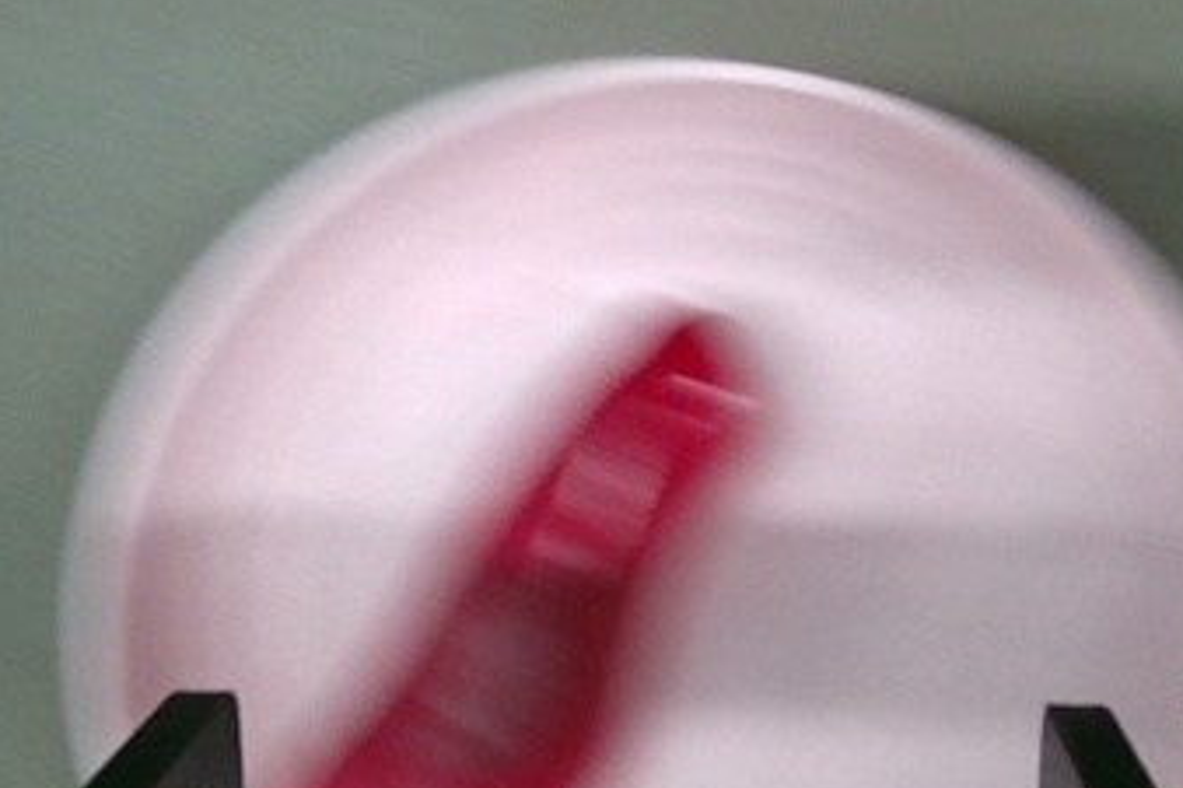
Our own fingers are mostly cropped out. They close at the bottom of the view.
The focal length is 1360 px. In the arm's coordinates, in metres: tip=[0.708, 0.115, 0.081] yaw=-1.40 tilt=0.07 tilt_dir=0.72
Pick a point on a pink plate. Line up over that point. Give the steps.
Pink plate: at (1009, 499)
Where the gripper would land: (685, 611)
Offset right in the picture ≈ 0.056 m
Offset up in the picture ≈ 0.020 m
Picture right, in the arm's axes = (cos(yaw), sin(yaw)) = (cos(-1.40), sin(-1.40)) = (0.170, -0.985)
Picture up, in the arm's axes = (-sin(yaw), cos(yaw)) = (0.985, 0.170)
Move = offset right × picture right + offset up × picture up = 0.056 × (0.170, -0.985) + 0.020 × (0.985, 0.170) = (0.029, -0.052) m
New position = tip + move = (0.708, 0.115) + (0.029, -0.052) = (0.737, 0.063) m
Length of the move = √(0.029² + (-0.052)²) = 0.060 m
Already lined up (within 0.02 m)? 0.060 ≥ 0.02, so no
